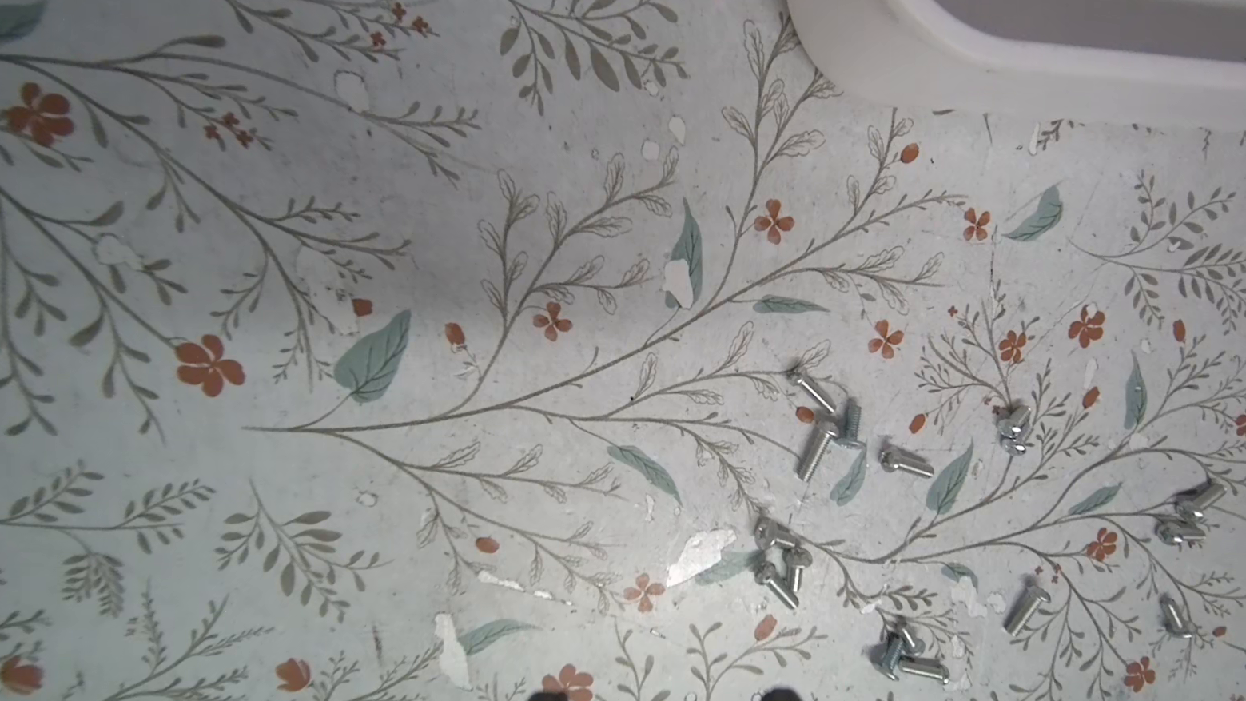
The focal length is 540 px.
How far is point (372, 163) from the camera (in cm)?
16.9
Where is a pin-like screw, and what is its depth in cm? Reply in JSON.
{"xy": [825, 433], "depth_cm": 20.7}
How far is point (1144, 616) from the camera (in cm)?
25.2
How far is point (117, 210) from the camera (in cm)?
15.9
